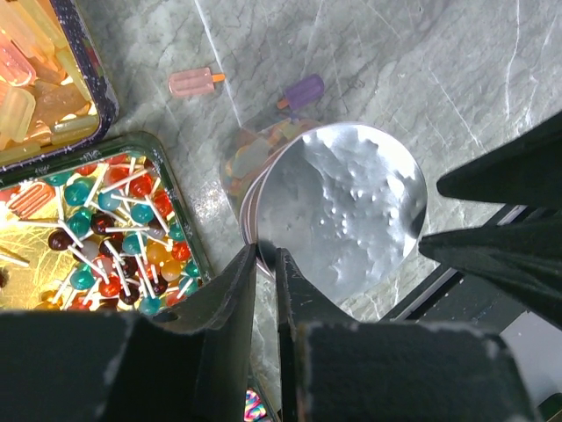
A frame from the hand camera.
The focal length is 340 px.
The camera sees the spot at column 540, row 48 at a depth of 27.7 centimetres.
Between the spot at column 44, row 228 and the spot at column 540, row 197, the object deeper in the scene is the spot at column 44, row 228.
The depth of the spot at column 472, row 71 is 26.8 centimetres.
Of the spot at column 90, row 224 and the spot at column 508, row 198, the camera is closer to the spot at column 508, row 198.
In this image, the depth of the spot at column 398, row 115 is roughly 26.4 centimetres.
